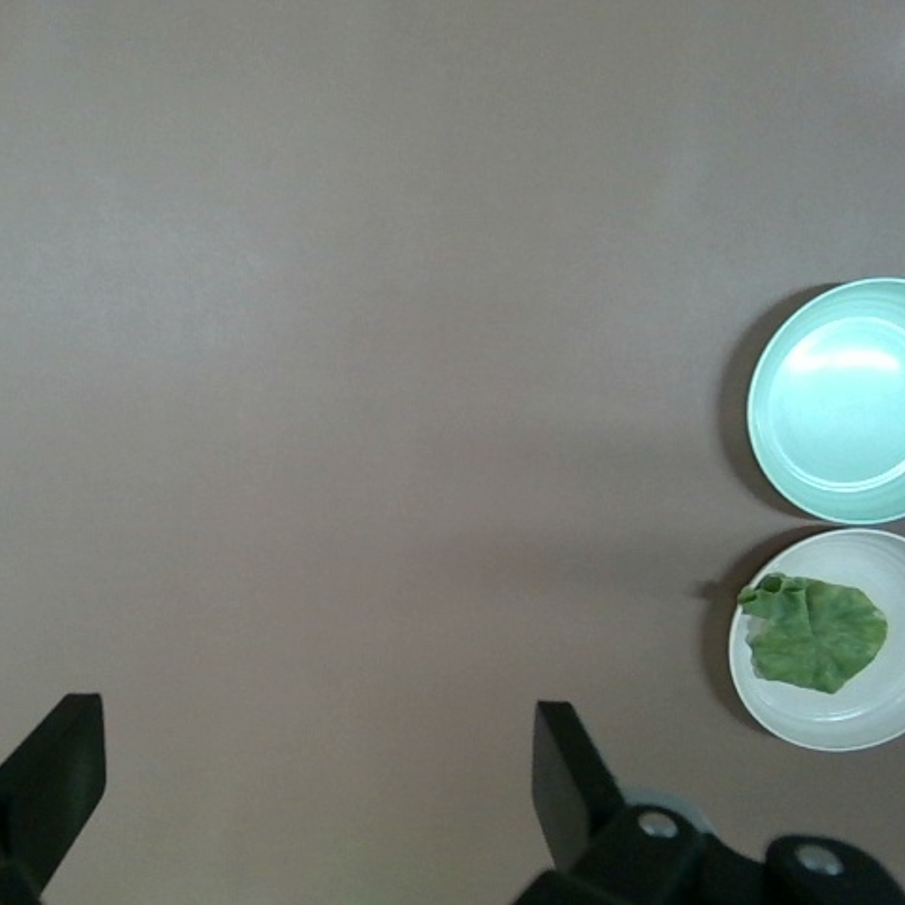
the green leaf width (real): 4.1 in
